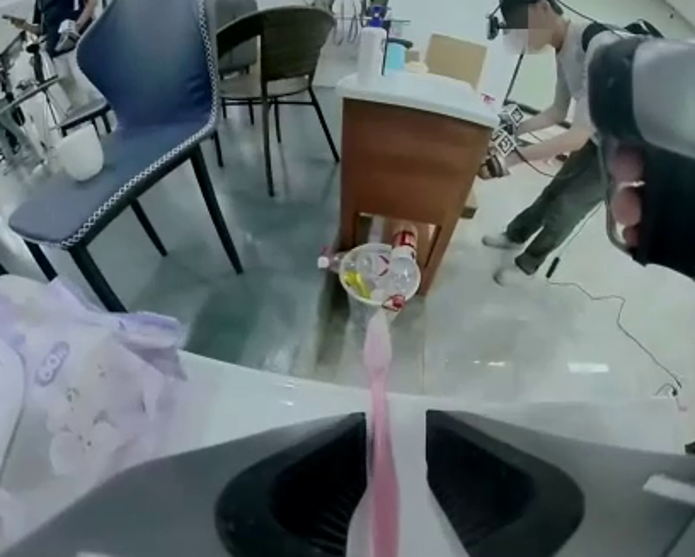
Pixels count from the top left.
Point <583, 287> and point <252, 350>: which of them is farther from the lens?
point <583, 287>
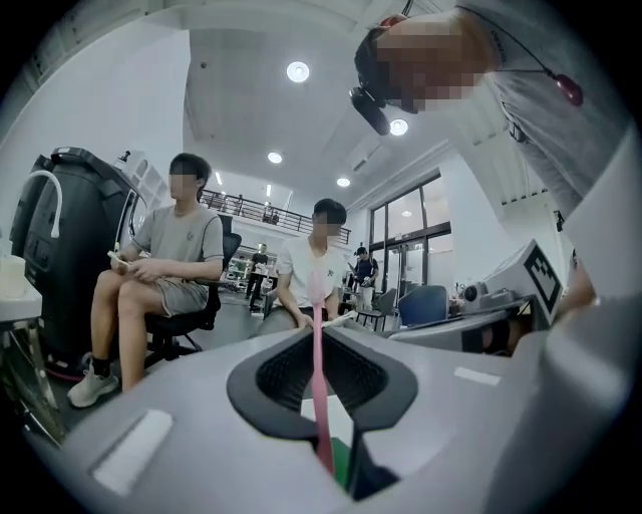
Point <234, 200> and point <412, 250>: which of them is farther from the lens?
point <234, 200>
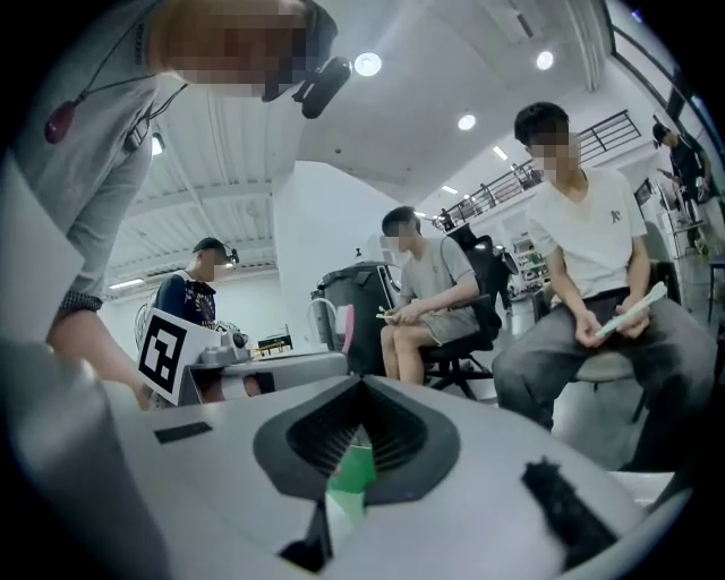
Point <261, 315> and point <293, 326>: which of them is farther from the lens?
point <261, 315>
